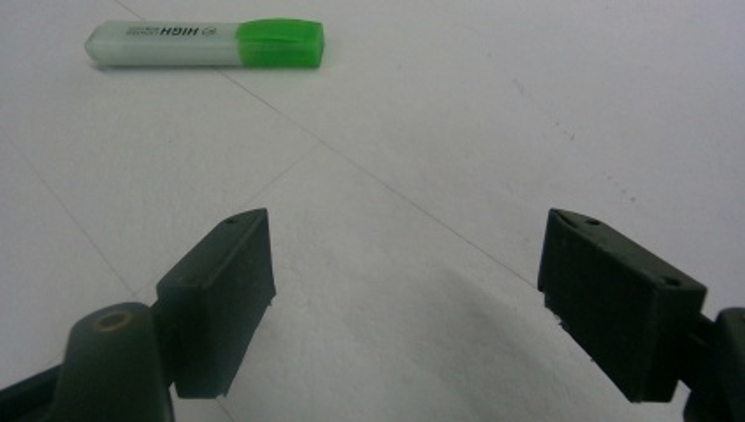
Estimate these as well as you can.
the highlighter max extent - 12.0 cm
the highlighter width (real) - 2.2 cm
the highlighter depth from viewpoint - 18.8 cm
